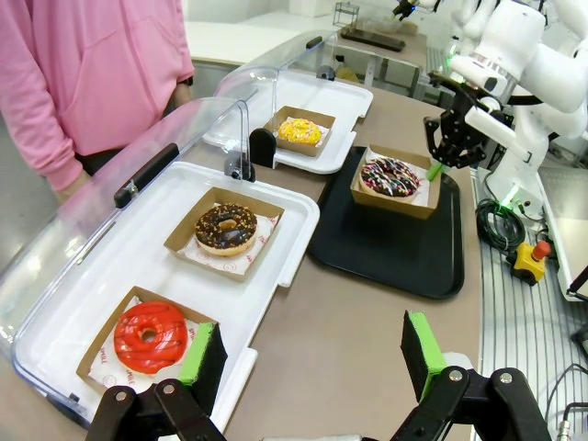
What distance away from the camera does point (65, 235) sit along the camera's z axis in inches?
10.05

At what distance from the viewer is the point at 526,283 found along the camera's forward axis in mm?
676

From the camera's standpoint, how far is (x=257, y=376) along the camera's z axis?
0.368 metres

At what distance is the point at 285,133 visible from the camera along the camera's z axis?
0.679 meters

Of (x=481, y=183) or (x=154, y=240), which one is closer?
(x=154, y=240)

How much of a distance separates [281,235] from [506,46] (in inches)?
17.99

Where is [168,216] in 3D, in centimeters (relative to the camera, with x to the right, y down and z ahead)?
(-20.9, -1.5, 53.0)

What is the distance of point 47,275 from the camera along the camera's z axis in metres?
0.225

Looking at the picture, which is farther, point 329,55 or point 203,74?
point 203,74

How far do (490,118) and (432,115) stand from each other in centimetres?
58.6

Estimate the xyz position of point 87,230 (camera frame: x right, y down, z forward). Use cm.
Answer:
(-18.4, 0.4, 25.8)

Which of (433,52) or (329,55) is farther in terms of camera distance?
(433,52)

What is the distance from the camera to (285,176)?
0.633m

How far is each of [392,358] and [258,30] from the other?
1.562 metres

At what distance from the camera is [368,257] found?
51.1 centimetres

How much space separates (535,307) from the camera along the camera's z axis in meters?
0.628

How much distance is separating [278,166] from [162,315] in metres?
0.386
